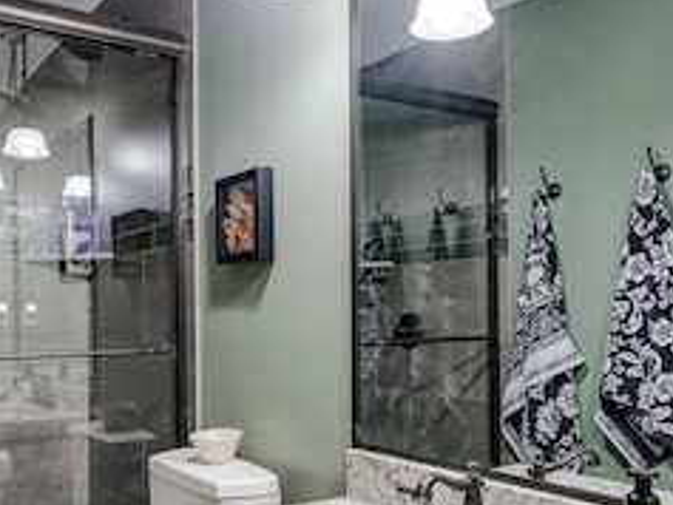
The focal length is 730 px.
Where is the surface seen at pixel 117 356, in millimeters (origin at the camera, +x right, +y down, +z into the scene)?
(-781, 372, 2453)

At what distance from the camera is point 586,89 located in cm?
127

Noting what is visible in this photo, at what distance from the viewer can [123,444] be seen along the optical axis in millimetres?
2453

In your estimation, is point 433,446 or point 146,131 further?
point 146,131

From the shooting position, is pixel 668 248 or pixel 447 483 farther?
pixel 447 483

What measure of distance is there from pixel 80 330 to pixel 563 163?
182 centimetres

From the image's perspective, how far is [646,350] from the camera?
1.16 metres

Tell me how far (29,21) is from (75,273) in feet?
2.77

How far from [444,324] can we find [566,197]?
360mm

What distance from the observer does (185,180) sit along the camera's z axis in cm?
240

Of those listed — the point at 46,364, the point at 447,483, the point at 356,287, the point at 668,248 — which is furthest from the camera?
the point at 46,364

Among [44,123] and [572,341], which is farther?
[44,123]

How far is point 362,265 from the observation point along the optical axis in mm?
1700

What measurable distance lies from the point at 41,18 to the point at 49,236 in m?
0.73

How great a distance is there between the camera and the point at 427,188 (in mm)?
1550

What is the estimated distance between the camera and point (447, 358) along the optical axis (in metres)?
1.49

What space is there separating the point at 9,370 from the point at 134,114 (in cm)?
100

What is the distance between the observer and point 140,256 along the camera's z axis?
249cm

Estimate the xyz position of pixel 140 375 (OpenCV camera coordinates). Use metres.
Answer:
(-0.69, 0.44, 2.42)

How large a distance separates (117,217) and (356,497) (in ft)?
4.72

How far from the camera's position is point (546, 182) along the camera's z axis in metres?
1.32

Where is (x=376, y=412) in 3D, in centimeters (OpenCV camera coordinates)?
(8, 37, 163)

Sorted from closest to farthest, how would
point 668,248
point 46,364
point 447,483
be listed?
point 668,248
point 447,483
point 46,364
